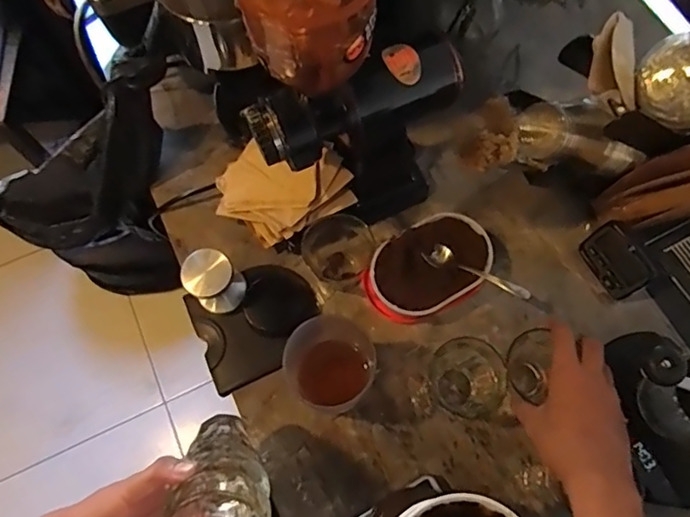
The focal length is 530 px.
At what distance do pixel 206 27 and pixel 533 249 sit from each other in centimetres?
45.0

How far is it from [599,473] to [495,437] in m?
0.18

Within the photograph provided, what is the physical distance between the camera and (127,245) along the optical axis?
1.37 meters

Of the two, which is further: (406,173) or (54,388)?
(54,388)

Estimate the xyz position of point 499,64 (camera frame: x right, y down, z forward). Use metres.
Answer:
(0.277, -0.347, 0.918)

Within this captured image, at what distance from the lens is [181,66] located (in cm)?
76.5

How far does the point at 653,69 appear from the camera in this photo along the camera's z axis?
0.57 m

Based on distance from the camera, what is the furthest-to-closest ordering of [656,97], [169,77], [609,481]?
[169,77]
[656,97]
[609,481]

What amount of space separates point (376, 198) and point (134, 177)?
1.003ft

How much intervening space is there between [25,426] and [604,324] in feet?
4.95

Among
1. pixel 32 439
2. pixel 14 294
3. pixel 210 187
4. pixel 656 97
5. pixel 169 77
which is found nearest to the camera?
pixel 656 97

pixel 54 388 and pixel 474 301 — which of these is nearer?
pixel 474 301

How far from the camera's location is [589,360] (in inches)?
18.59

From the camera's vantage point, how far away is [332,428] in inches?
23.03

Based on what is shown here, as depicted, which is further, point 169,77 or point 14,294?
point 14,294

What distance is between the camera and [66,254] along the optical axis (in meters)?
1.34

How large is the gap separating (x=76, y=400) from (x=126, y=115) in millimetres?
1170

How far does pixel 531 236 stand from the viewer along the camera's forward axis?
65.5 cm

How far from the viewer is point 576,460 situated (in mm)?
417

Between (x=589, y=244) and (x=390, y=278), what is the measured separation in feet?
0.82

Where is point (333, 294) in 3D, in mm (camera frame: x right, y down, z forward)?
(-13, 43, 649)

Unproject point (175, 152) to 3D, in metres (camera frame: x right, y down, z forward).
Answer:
(-0.226, -0.143, 0.713)

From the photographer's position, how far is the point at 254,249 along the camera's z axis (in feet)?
2.17
